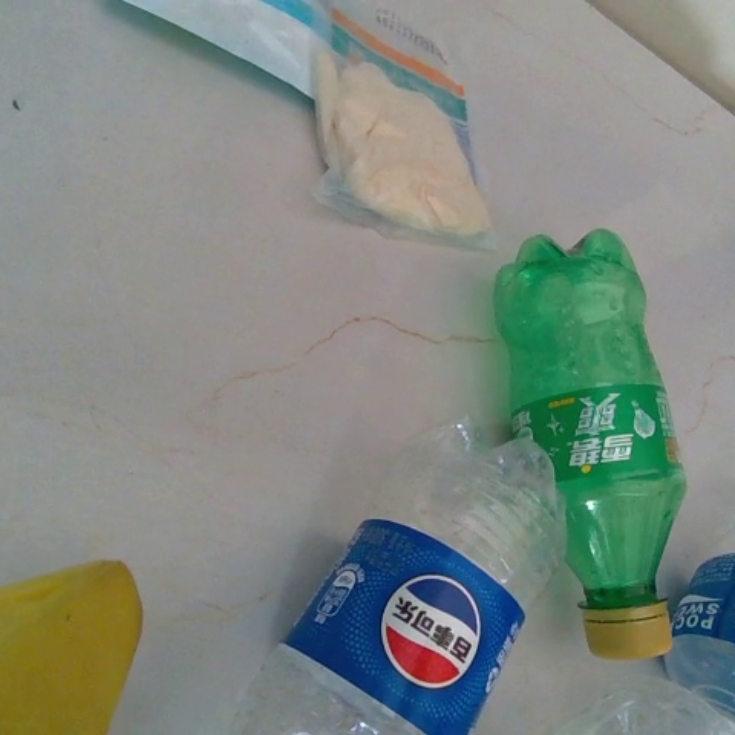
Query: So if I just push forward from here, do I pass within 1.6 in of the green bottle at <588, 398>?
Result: No.
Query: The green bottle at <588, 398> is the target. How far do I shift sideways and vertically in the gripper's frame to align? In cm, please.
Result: 5.5 cm right, then 3.1 cm down.
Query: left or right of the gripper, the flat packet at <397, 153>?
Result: Left.
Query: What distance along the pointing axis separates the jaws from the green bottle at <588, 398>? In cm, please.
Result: Approximately 11.9 cm.
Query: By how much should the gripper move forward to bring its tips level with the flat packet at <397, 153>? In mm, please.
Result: Approximately 197 mm.
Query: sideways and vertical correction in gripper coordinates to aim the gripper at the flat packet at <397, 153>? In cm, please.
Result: 1.6 cm left, then 4.3 cm up.
